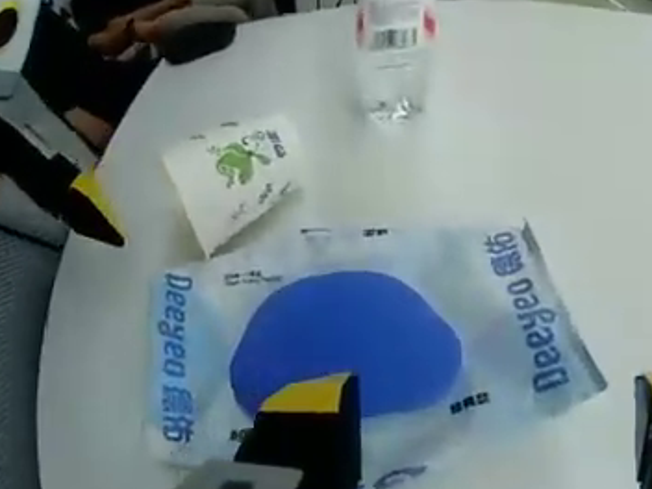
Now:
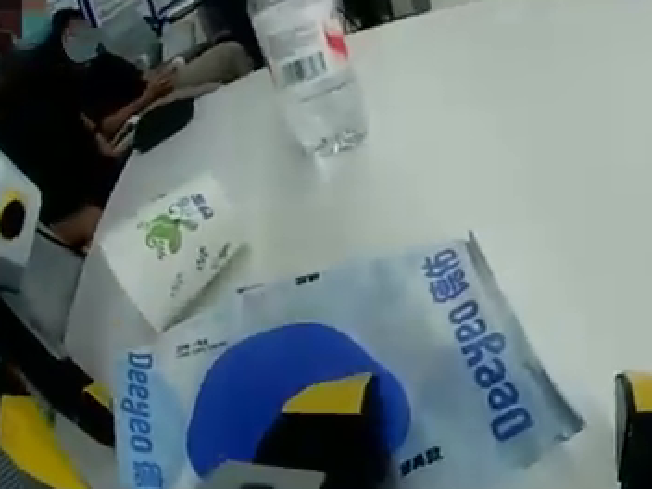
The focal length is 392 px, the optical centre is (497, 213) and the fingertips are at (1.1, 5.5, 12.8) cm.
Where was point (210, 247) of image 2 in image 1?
[275, 184]
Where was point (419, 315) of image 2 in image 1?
[480, 283]
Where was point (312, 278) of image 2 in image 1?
[379, 233]
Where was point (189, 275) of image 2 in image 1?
[250, 206]
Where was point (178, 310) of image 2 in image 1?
[228, 238]
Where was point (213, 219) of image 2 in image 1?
[285, 159]
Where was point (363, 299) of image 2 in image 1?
[428, 260]
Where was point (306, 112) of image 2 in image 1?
[380, 77]
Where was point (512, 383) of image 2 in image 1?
[556, 348]
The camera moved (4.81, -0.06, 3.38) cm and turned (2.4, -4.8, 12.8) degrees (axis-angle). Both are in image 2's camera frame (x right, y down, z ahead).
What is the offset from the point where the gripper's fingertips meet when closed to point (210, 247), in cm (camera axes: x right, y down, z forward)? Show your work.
In image 1: (275, 184)
Lens distortion: too large to triangulate
Depth ≈ 16.9 cm
Right of the camera ≈ -15.5 cm
Down from the camera ≈ 1.8 cm
Offset = (right, down, depth) - fingertips = (-15.5, 1.8, 16.9) - (1.1, 5.5, 12.8) = (-16.6, -3.7, 4.1) cm
Between the fingers? no
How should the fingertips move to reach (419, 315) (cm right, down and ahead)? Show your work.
In image 1: (480, 283)
Lens distortion: small
Corrected for the turn = (480, 283) rotated by (-2.4, 4.8, -12.8) degrees = (531, 298)
Disparity in x = 531 - 419 = 112 px
Pixels from centre = 531 - 497 = 34 px
Depth = (focal length · move right - pixels from centre · move ahead) / disparity = (392 · 4.81 - 34 · 3.38) / 112 = (1885.52 - 114.92) / 112 = 1770.6 / 112 = 15.8 cm
Right of the camera ≈ -3.3 cm
Down from the camera ≈ 4.3 cm
Offset = (right, down, depth) - fingertips = (-3.3, 4.3, 15.8) - (1.1, 5.5, 12.8) = (-4.4, -1.2, 3.0) cm
Between the fingers? no
